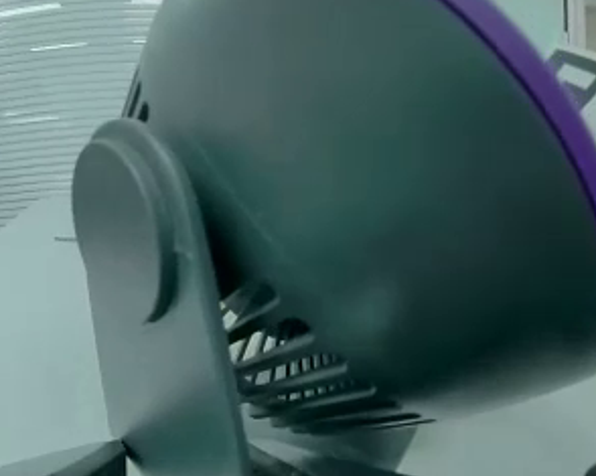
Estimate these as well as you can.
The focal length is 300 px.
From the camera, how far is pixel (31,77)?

0.540 metres.

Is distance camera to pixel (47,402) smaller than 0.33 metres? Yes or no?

Yes.

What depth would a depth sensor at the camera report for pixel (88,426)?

0.132 metres.

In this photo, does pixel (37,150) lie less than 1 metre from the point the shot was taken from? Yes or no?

Yes.

